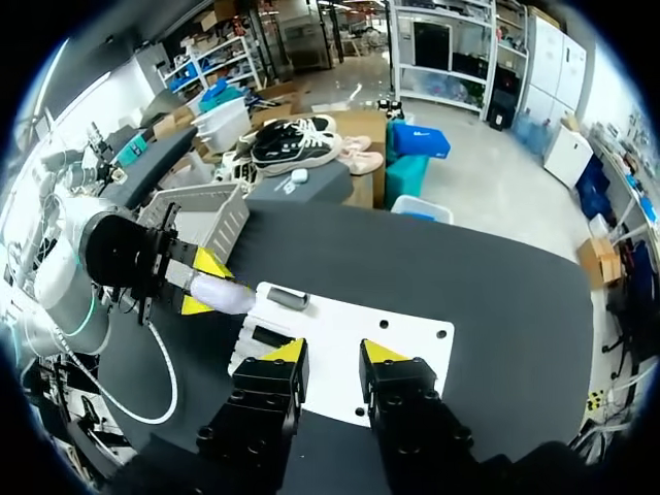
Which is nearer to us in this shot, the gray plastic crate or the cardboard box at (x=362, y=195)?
The gray plastic crate.
